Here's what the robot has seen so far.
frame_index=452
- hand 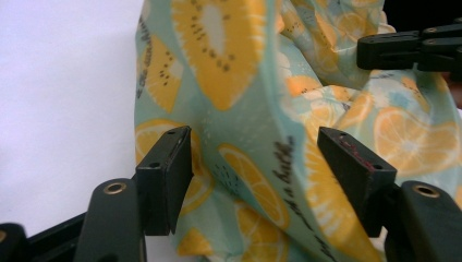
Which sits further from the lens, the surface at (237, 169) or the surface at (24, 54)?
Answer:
The surface at (24, 54)
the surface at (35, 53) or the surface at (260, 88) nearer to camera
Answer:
The surface at (260, 88)
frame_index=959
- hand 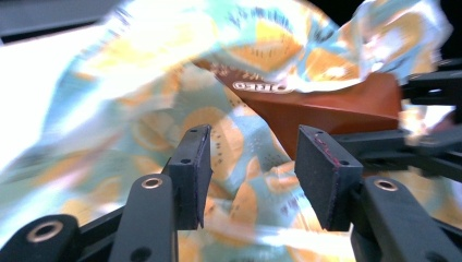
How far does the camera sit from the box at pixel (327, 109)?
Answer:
About 144 mm
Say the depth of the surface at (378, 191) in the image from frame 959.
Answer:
About 63 mm
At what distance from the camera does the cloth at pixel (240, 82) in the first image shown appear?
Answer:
About 71 mm
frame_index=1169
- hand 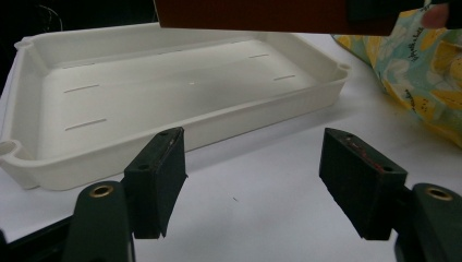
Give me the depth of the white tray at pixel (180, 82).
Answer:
About 284 mm
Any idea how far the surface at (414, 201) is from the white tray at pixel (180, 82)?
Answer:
About 259 mm
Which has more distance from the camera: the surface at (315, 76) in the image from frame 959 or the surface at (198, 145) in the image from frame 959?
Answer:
The surface at (315, 76) in the image from frame 959
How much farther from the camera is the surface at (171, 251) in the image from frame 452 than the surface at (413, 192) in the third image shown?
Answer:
59 mm
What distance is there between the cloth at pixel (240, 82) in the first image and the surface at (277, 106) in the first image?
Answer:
About 14 mm
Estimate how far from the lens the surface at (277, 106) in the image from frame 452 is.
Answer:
About 64 mm
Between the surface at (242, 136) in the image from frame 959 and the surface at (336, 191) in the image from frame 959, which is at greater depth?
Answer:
The surface at (242, 136) in the image from frame 959
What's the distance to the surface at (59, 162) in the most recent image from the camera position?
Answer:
About 153 mm
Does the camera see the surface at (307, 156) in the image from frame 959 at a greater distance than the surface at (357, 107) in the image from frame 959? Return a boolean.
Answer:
False
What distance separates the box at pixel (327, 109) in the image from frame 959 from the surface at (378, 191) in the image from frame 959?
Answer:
About 88 mm
